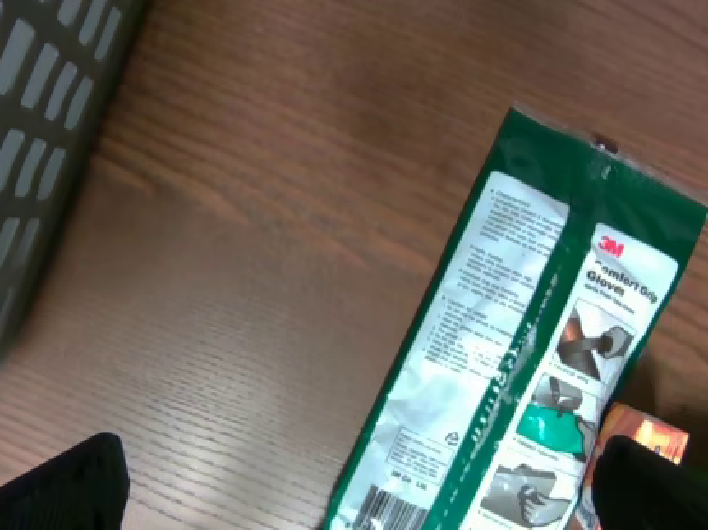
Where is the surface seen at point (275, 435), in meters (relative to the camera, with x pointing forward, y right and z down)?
(0.313, -0.047, 0.101)

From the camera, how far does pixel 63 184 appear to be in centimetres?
27.4

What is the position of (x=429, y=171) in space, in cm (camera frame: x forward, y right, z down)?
(31.7, 4.5, -5.5)

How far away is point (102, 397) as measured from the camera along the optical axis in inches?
12.14

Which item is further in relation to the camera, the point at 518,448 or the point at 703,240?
the point at 703,240

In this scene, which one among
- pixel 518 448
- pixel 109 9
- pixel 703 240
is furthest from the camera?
pixel 703 240

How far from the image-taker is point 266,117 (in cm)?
31.2

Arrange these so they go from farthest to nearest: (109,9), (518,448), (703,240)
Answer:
(703,240)
(518,448)
(109,9)

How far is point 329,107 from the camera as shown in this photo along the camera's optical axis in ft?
1.029

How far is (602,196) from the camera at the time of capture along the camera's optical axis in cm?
31.7

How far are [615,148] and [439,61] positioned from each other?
119 millimetres

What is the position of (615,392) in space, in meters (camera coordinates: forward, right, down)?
(0.321, 0.159, 0.078)

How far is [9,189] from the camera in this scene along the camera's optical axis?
219 millimetres

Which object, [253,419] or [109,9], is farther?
[253,419]

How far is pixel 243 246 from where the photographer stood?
31.1 centimetres

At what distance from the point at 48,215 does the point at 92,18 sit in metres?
0.098

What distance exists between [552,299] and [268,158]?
184mm

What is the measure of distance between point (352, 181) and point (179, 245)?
10.7cm

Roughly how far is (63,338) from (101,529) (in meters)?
0.251

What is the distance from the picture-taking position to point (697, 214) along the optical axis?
12.75 inches

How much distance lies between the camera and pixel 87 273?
307mm

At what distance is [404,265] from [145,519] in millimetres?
215
